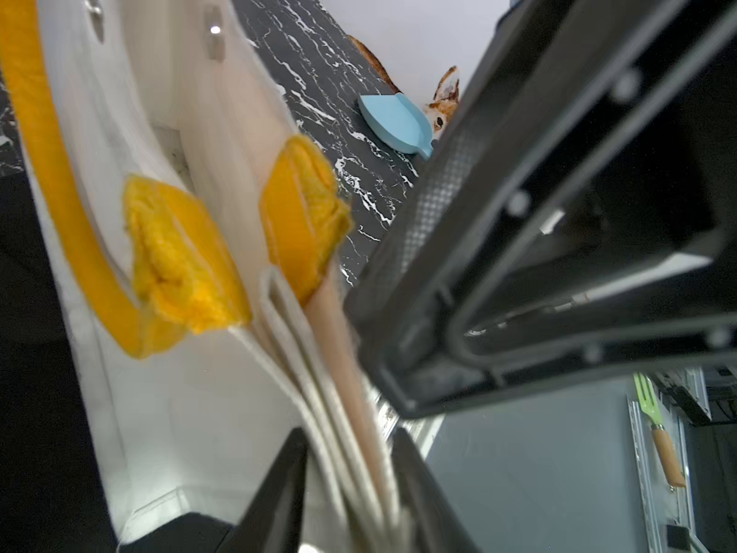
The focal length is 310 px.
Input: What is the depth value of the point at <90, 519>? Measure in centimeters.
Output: 18.7 centimeters
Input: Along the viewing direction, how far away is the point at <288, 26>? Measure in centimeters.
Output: 50.8 centimeters
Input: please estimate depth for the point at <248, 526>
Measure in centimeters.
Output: 5.6 centimeters
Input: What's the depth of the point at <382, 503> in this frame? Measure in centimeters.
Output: 6.7 centimeters
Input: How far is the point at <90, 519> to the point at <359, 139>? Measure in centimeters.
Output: 48.9 centimeters
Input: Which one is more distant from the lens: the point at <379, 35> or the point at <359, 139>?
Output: the point at <379, 35>
